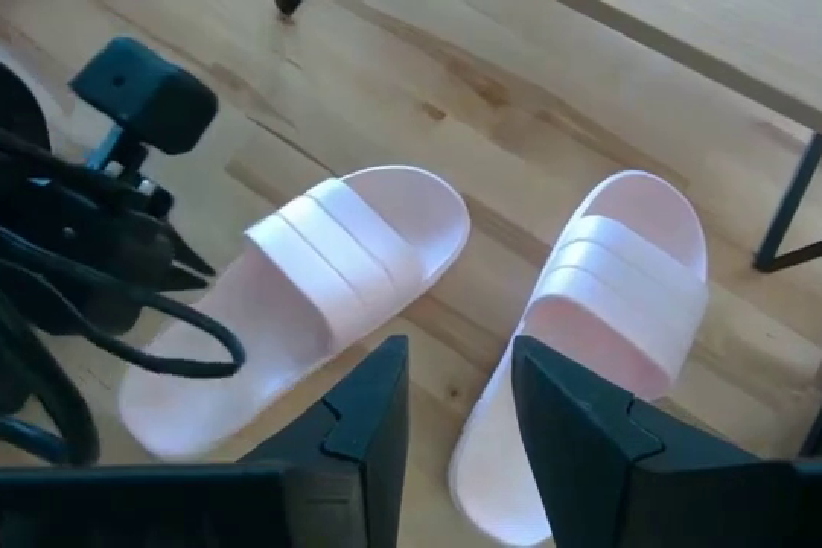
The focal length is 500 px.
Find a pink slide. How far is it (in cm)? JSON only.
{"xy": [358, 244], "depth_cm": 30.0}
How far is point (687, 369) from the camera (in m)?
0.334
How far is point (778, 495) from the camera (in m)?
0.039
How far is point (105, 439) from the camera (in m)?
0.328
